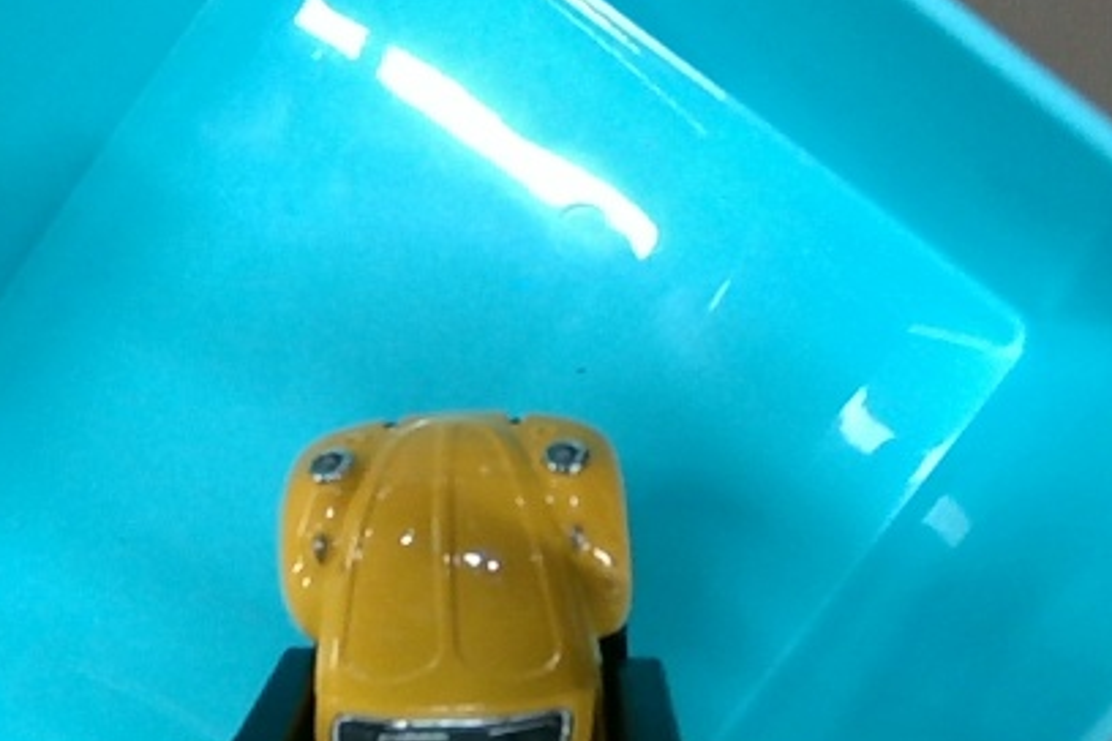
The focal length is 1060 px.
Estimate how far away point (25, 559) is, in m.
0.279
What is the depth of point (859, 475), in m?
0.278
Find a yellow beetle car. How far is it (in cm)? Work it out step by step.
Position in the image: (453, 543)
Edges: (317, 704), (598, 704)
Size in the image = 598 − 317 = 281 px
Physical size ≈ 3.5 cm
Distance from the camera = focal length × physical size ÷ size in the image = 1060 × 3.5 ÷ 281 = 13.2 cm
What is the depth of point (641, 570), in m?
0.280
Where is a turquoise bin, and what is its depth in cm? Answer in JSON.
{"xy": [306, 61], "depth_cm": 26.8}
